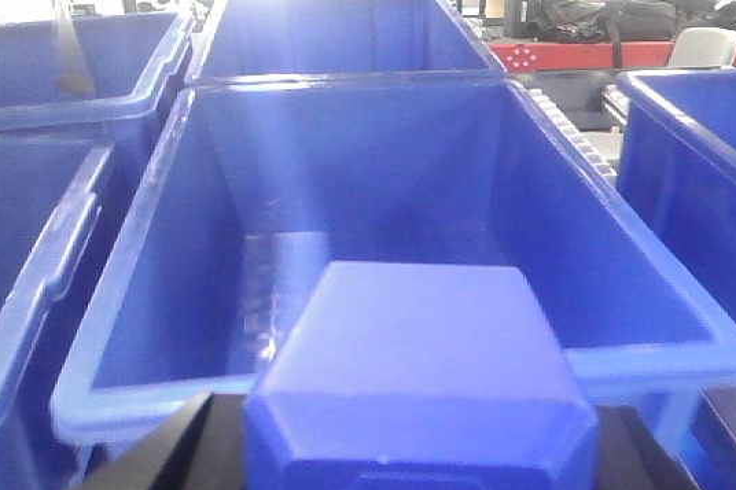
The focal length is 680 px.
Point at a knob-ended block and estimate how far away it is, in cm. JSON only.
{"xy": [419, 455], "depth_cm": 7.3}
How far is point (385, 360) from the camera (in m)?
0.09
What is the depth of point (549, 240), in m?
0.58
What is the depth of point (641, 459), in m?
0.10
